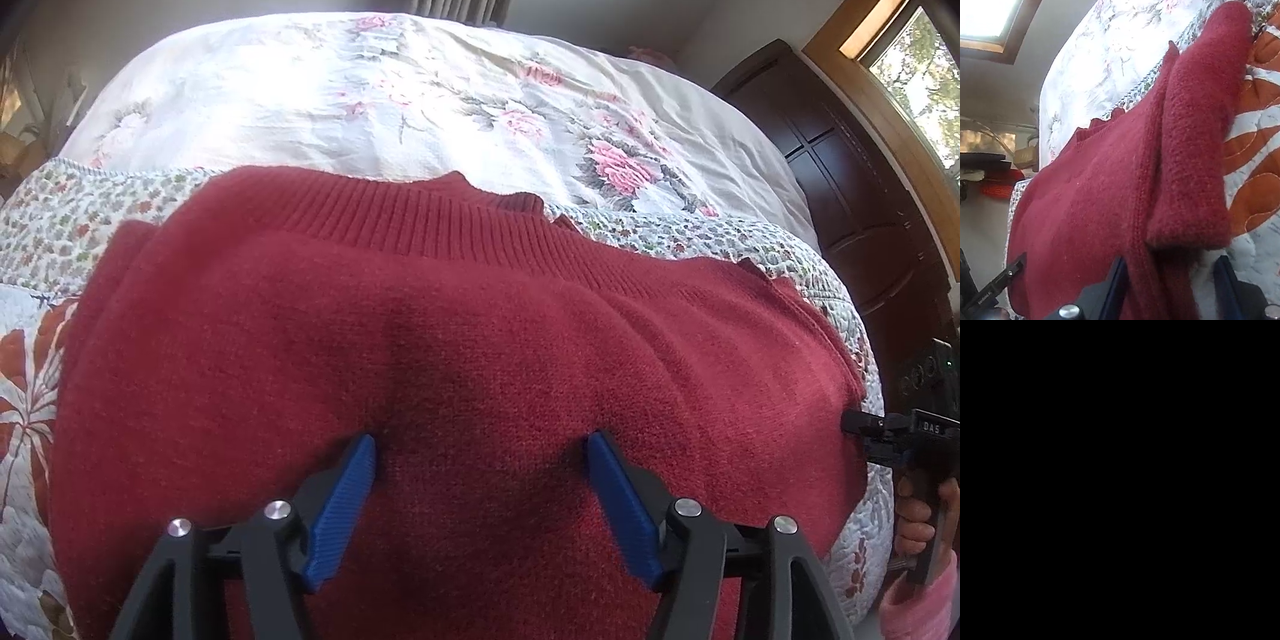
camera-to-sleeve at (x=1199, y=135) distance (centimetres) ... 10
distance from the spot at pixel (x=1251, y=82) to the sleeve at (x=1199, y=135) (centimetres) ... 4
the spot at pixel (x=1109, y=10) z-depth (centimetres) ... 83
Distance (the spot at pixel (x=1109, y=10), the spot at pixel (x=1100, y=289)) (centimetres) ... 95
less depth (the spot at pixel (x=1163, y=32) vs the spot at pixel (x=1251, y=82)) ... spot at pixel (x=1251, y=82)
